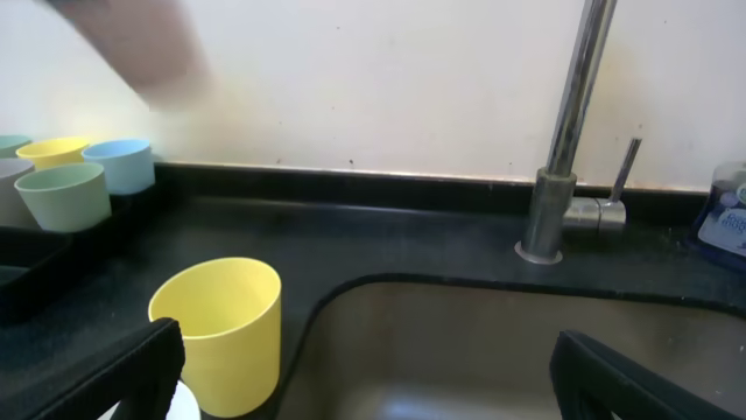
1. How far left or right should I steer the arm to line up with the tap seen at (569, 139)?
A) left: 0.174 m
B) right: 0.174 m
B
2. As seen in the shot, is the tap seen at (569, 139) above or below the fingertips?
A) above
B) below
A
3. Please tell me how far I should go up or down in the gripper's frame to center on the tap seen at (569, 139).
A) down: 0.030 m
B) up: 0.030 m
A
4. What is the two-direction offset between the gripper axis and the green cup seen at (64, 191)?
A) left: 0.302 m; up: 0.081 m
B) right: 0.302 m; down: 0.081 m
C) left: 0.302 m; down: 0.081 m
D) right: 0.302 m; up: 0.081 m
C
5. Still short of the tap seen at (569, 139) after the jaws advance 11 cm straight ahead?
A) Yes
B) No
A
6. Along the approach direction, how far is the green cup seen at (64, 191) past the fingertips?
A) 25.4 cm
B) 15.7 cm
A
